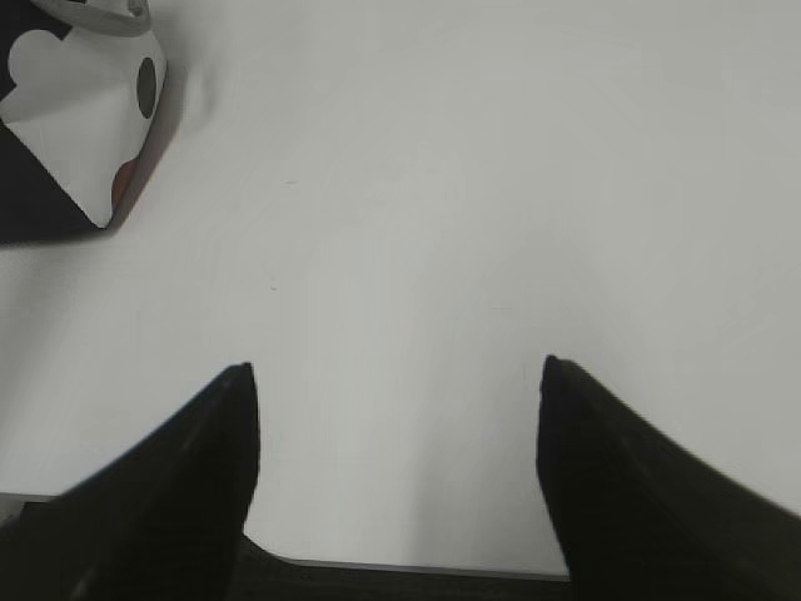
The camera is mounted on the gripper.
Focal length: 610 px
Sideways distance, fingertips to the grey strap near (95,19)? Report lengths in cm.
Probably 19.0 centimeters to the left.
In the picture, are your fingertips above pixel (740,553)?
Yes.
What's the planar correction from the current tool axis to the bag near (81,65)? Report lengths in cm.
Move the gripper 20.7 centimeters to the left and 3.0 centimeters up.
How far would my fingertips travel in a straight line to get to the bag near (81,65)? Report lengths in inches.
Roughly 15.9 inches.
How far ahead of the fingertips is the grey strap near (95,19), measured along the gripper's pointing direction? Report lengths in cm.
34.3 centimeters.
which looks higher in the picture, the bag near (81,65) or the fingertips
In the picture, the bag near (81,65) appears higher than the fingertips.
